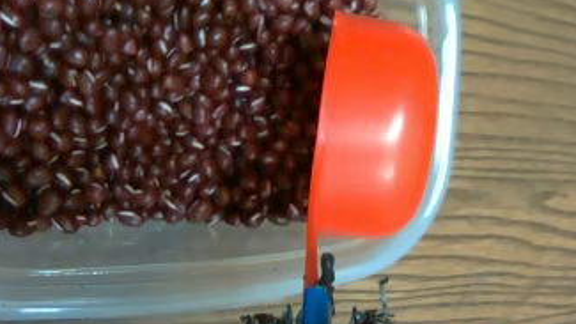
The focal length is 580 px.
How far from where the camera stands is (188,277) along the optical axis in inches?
8.85

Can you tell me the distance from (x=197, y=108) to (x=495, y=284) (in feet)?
0.65

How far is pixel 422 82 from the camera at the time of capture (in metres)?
0.13

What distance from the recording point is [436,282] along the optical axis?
0.28 metres

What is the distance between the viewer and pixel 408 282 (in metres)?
0.27

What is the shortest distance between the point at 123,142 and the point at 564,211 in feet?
0.84

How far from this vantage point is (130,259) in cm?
21.4

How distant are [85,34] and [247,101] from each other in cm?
5.2

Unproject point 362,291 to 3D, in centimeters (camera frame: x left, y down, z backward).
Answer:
(-3.4, 5.8, -26.1)

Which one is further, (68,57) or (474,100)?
(474,100)

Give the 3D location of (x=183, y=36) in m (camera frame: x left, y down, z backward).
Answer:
(0.030, -0.037, -0.170)

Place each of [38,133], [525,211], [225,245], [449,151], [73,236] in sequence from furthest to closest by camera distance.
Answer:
[525,211]
[225,245]
[73,236]
[449,151]
[38,133]

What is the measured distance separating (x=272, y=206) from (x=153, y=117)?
49mm

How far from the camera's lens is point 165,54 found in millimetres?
171

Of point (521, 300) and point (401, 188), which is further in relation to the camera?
point (521, 300)

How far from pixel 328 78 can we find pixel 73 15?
0.08 meters

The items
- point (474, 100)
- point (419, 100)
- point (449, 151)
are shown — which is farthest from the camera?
point (474, 100)

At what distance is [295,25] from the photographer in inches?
7.29

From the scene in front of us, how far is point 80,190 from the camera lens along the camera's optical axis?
0.556ft

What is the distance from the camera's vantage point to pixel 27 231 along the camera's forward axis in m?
0.17

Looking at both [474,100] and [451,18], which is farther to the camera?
[474,100]

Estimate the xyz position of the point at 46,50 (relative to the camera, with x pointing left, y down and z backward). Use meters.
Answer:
(0.065, -0.030, -0.159)

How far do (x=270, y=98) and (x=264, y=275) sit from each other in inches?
3.28
